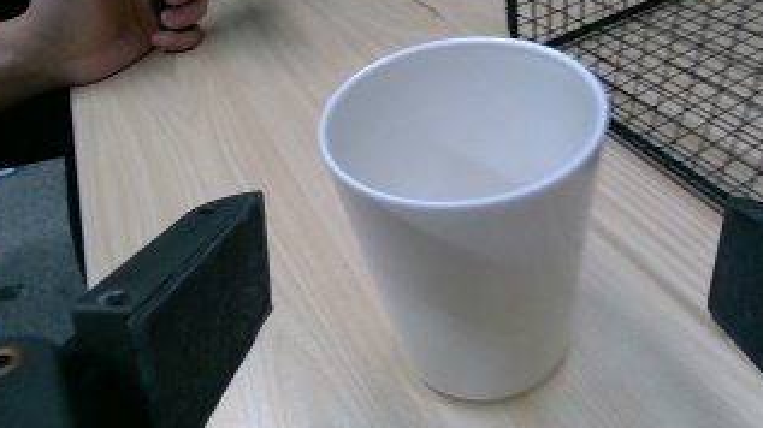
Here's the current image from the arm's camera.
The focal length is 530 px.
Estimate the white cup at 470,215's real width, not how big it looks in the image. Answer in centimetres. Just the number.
6.4
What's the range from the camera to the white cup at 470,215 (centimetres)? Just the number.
11.1
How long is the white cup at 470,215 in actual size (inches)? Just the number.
4.5
